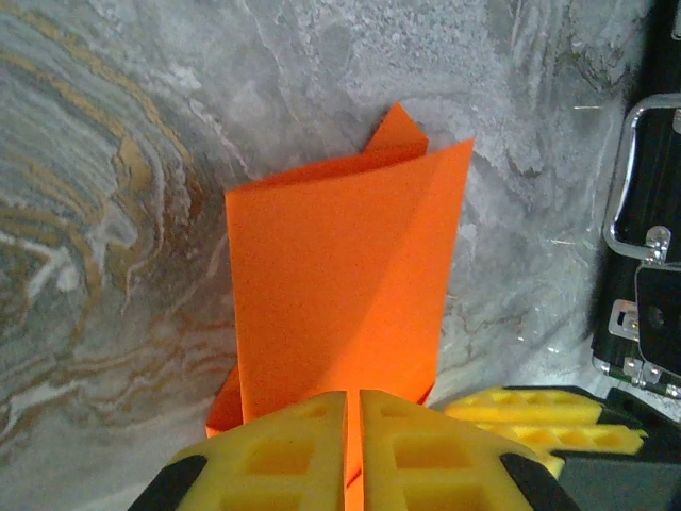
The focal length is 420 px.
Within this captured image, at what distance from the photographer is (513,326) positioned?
0.725 feet

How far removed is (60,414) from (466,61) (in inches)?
5.90

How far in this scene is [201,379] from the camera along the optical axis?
9.8 cm

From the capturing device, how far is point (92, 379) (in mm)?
81

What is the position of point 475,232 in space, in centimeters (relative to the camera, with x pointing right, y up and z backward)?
(5.3, 1.0, -17.1)

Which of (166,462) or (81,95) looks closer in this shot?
(81,95)

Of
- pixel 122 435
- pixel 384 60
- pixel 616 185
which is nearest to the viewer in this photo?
pixel 122 435

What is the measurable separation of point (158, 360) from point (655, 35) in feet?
1.103

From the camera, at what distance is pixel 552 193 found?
219 mm

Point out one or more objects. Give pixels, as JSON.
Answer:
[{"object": "sheet", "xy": [341, 287]}]

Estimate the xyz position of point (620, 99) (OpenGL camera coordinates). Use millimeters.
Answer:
(176, 100, -264)

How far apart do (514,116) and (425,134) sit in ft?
0.204

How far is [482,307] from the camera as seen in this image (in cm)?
19.1

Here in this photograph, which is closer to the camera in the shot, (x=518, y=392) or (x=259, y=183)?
(x=259, y=183)

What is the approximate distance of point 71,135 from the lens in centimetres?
7.0

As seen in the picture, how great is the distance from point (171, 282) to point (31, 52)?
46 mm

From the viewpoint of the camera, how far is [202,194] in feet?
0.289

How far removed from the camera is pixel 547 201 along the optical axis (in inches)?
8.53
